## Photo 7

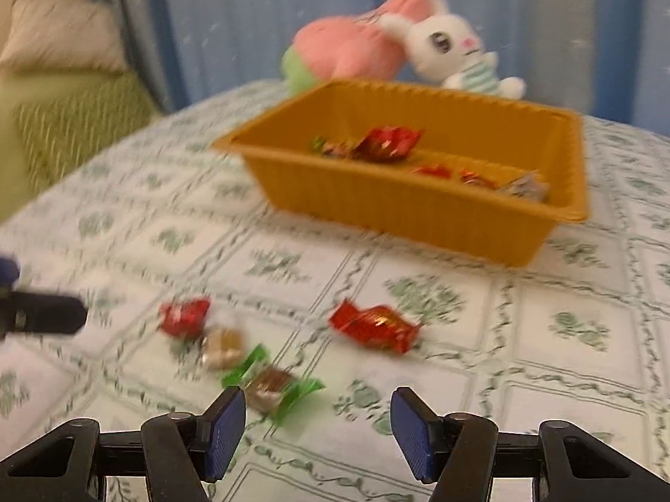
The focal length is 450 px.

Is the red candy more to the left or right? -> left
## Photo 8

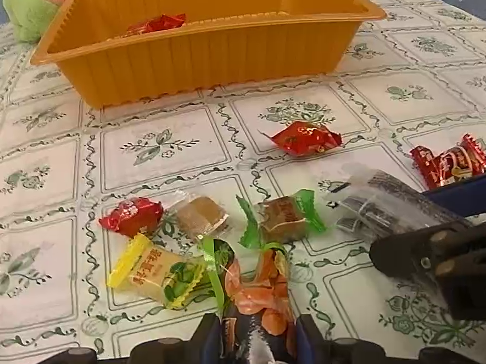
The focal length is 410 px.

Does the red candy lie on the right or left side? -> right
